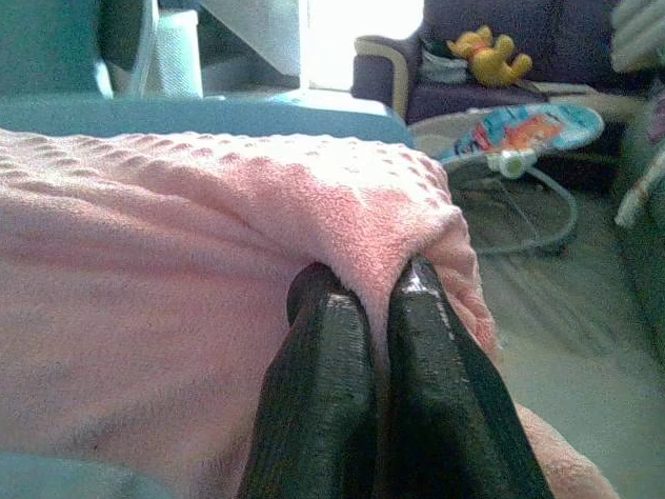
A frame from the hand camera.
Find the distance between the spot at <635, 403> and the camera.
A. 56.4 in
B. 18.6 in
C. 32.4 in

C

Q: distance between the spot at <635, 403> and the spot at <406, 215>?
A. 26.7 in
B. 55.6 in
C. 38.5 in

C

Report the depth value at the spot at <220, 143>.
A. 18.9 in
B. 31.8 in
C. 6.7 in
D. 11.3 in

C

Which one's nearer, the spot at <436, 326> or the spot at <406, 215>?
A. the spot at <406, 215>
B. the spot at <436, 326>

B

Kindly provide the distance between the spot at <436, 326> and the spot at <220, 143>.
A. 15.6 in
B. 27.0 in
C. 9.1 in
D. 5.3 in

D

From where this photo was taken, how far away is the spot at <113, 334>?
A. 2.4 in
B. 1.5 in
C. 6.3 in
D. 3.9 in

D

